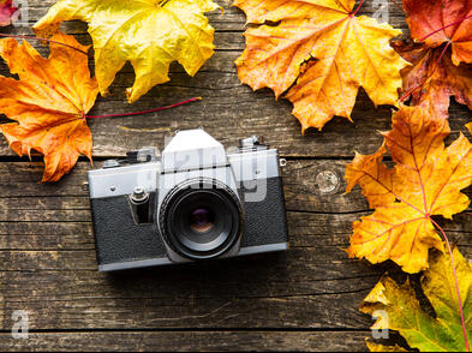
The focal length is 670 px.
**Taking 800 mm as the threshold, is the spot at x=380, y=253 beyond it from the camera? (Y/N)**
N

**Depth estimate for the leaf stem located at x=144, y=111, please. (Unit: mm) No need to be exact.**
The distance from the camera to the leaf stem located at x=144, y=111 is 529 mm.

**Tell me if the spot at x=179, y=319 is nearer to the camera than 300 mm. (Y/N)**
N

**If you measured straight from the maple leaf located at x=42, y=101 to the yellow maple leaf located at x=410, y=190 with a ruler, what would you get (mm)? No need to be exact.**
The segment joining the maple leaf located at x=42, y=101 and the yellow maple leaf located at x=410, y=190 has a length of 283 mm.

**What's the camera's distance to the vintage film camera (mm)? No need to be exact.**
The vintage film camera is at a depth of 465 mm.

